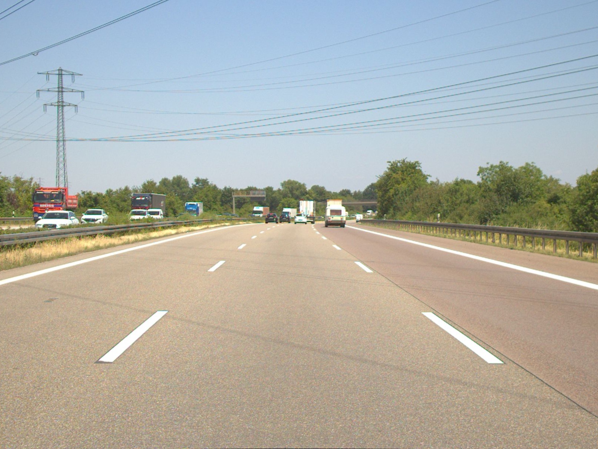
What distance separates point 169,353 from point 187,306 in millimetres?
5960

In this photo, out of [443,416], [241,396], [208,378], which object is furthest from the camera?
[208,378]

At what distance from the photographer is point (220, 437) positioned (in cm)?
860

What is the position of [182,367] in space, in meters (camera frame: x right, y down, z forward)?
(-1.13, 1.38, 12.38)

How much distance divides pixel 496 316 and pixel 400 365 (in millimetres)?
5916

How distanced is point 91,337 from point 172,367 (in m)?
2.92

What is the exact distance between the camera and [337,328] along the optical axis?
54.5 feet

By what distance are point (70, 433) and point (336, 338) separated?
6886mm

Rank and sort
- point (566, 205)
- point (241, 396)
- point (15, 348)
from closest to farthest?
point (241, 396), point (15, 348), point (566, 205)

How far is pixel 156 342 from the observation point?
14539 mm

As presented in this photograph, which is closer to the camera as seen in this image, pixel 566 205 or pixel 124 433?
pixel 124 433

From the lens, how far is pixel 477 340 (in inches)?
590

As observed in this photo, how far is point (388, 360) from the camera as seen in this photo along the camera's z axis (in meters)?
13.0

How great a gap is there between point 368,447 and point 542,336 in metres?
7.59

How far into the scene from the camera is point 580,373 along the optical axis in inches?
475

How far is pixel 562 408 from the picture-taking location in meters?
9.95

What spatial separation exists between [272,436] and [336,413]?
47.0 inches

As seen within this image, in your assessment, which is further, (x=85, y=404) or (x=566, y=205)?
(x=566, y=205)

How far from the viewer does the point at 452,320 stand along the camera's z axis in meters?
17.7

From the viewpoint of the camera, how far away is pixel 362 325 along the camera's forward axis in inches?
667

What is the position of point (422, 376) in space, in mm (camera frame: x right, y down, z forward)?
(1138, 1388, 11775)

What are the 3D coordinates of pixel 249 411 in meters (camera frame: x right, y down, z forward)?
(-0.37, 1.41, 9.69)

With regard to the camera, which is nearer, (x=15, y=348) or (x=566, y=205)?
(x=15, y=348)
